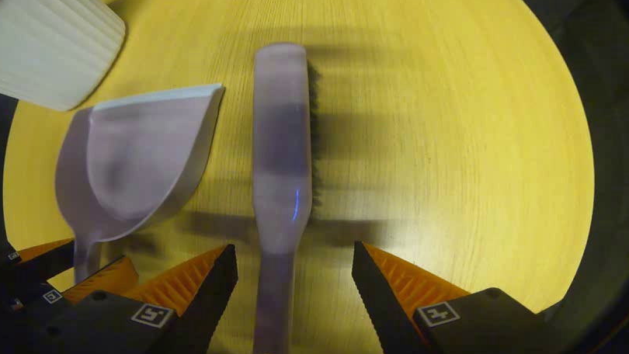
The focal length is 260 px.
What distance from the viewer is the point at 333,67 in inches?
6.28

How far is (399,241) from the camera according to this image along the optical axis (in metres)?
0.156

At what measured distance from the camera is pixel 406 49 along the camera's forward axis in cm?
15.7

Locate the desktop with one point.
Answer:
(451,144)

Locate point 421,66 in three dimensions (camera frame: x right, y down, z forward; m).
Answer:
(0.082, -0.091, 0.156)

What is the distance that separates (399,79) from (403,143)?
52 millimetres

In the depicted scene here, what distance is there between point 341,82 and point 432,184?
0.100 m

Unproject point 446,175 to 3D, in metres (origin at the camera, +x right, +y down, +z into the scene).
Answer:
(0.091, 0.001, 0.155)

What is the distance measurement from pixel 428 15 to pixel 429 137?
127 mm

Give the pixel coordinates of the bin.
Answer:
(36, 56)

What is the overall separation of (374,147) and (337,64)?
7.2 cm

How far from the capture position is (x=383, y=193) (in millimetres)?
157

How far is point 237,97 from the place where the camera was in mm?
165

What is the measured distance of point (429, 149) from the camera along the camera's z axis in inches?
6.12

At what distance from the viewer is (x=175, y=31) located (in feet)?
0.572

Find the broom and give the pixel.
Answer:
(280, 144)

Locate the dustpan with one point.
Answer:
(133, 161)

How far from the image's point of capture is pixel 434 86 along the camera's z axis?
0.156 meters
